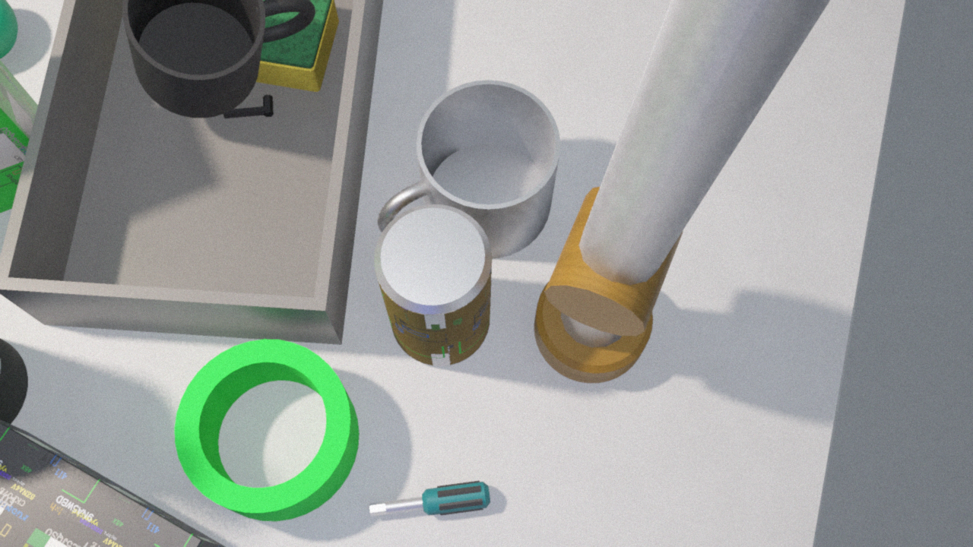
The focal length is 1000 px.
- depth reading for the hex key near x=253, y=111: 28 inches
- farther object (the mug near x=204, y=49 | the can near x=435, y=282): The mug
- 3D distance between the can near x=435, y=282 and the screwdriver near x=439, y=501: 6 inches
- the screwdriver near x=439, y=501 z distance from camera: 24 inches
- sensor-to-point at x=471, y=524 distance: 25 inches
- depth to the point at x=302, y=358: 24 inches
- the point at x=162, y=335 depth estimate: 26 inches
